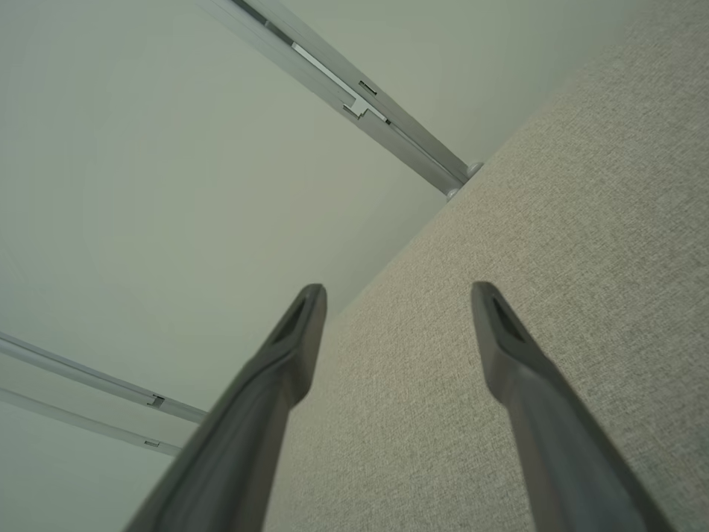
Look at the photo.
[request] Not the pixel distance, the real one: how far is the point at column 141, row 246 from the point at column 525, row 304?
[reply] About 74.9 centimeters.
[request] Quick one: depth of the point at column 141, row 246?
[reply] About 75.0 centimeters.
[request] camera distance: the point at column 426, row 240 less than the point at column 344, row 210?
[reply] Yes.
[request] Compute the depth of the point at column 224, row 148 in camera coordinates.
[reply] About 64.3 centimeters.
